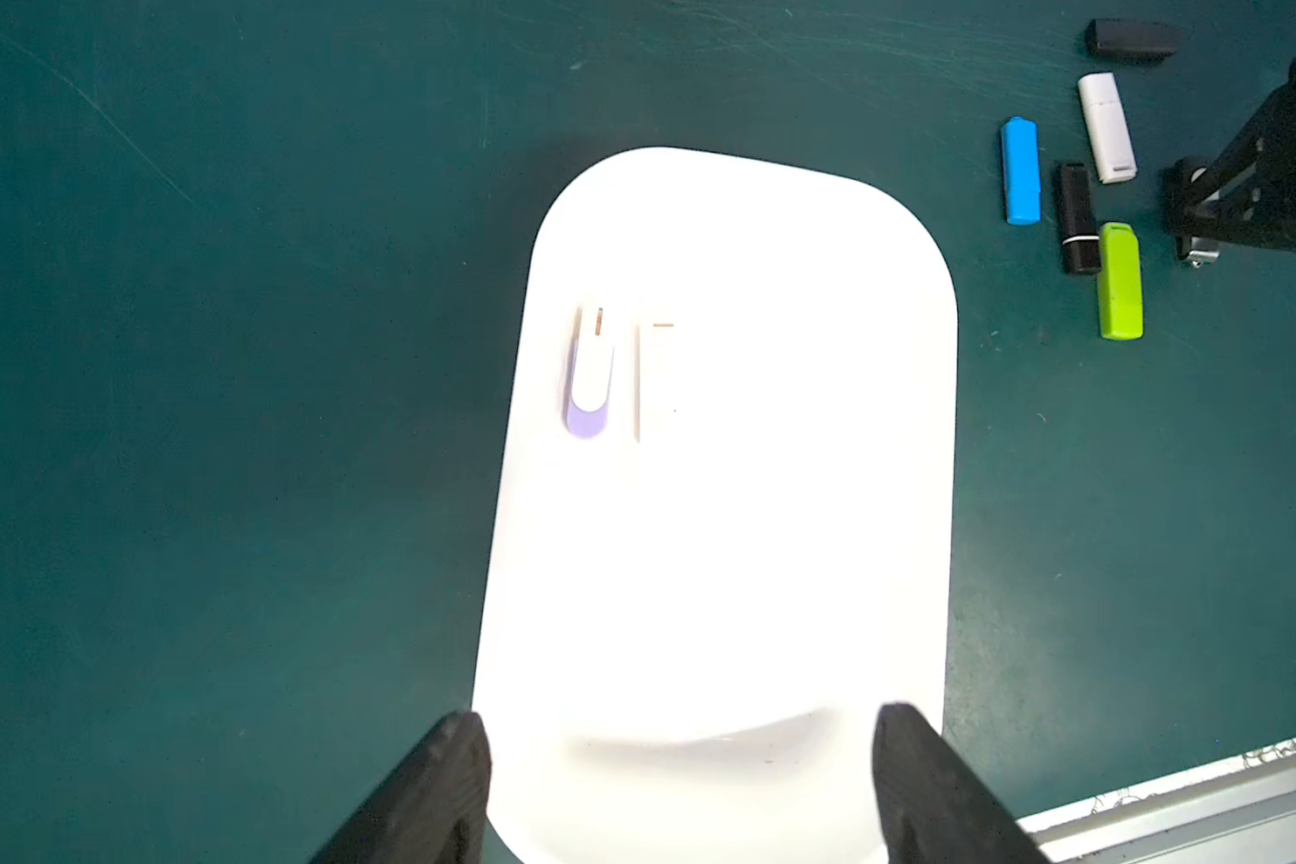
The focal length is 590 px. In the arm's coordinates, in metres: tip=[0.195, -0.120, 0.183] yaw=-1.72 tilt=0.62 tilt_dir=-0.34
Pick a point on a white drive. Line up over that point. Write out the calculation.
White drive: at (661, 376)
Where the gripper would land: (635, 542)
Error right in the image ≈ 0.012 m
Error up in the image ≈ 0.070 m
Image right, in the arm's axes = (cos(yaw), sin(yaw)) = (cos(-1.72), sin(-1.72)) = (-0.149, -0.989)
Image up, in the arm's axes = (-sin(yaw), cos(yaw)) = (0.989, -0.149)
Move = error right × image right + error up × image up = 0.012 × (-0.149, -0.989) + 0.070 × (0.989, -0.149) = (0.067, -0.022) m
Target = tip + move = (0.195, -0.120) + (0.067, -0.022) = (0.262, -0.142) m
Distance to move = √(0.067² + (-0.022)²) = 0.071 m
Lined up before moving (within 0.02 m)? 0.071 ≥ 0.02, so no
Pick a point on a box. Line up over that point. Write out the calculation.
Box: at (718, 586)
Where the gripper would land: (635, 542)
Error right in the image ≈ 0.037 m
Error up in the image ≈ -0.020 m
Image right, in the arm's axes = (cos(yaw), sin(yaw)) = (cos(-1.72), sin(-1.72)) = (-0.149, -0.989)
Image up, in the arm's axes = (-sin(yaw), cos(yaw)) = (0.989, -0.149)
Move = error right × image right + error up × image up = 0.037 × (-0.149, -0.989) + (-0.020) × (0.989, -0.149) = (-0.025, -0.034) m
Target = tip + move = (0.195, -0.120) + (-0.025, -0.034) = (0.170, -0.154) m
Distance to move = √((-0.025)² + (-0.034)²) = 0.042 m
Lined up before moving (within 0.02 m)? 0.042 ≥ 0.02, so no
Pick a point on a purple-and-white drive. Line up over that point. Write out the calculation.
Purple-and-white drive: at (587, 376)
Where the gripper would land: (635, 542)
Error right in the image ≈ -0.022 m
Error up in the image ≈ 0.067 m
Image right, in the arm's axes = (cos(yaw), sin(yaw)) = (cos(-1.72), sin(-1.72)) = (-0.149, -0.989)
Image up, in the arm's axes = (-sin(yaw), cos(yaw)) = (0.989, -0.149)
Move = error right × image right + error up × image up = -0.022 × (-0.149, -0.989) + 0.067 × (0.989, -0.149) = (0.070, 0.012) m
Target = tip + move = (0.195, -0.120) + (0.070, 0.012) = (0.265, -0.108) m
Distance to move = √(0.070² + 0.012²) = 0.071 m
Lined up before moving (within 0.02 m)? 0.071 ≥ 0.02, so no
